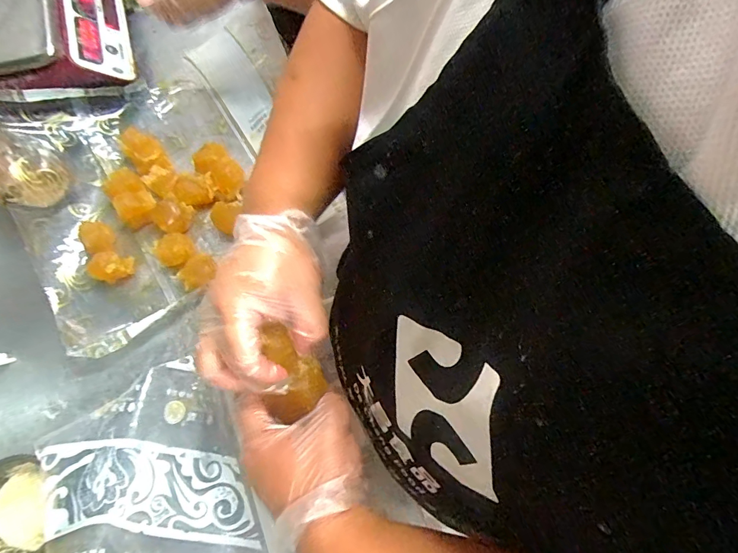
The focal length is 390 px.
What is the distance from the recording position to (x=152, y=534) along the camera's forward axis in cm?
45.6

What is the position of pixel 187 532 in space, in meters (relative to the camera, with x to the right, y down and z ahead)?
(-0.212, 0.299, 0.460)

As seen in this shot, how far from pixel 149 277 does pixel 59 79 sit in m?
0.311

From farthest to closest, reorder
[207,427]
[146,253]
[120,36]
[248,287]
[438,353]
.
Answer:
[120,36] > [146,253] > [207,427] > [248,287] > [438,353]

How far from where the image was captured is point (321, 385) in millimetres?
324

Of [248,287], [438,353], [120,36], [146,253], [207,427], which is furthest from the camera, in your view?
[120,36]

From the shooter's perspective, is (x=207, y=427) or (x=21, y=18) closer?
(x=207, y=427)

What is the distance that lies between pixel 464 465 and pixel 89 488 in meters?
0.466

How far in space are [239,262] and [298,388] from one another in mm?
109

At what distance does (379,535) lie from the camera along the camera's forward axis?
26.3 centimetres

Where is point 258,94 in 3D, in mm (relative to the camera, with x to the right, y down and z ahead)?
(-178, -295, 638)

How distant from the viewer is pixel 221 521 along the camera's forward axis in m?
0.469

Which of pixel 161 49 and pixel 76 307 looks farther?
pixel 161 49

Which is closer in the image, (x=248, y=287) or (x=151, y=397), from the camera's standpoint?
(x=248, y=287)

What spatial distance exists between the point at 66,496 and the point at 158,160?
0.435 meters

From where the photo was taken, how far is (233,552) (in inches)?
18.05

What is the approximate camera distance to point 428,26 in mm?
214

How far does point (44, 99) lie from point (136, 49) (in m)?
0.190

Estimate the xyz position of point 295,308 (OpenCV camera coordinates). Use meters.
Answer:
(-0.055, 0.024, 0.294)

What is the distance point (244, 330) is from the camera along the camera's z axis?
27.3 centimetres

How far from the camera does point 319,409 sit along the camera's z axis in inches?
12.07

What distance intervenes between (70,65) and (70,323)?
1.215 feet

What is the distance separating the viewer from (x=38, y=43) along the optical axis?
593mm
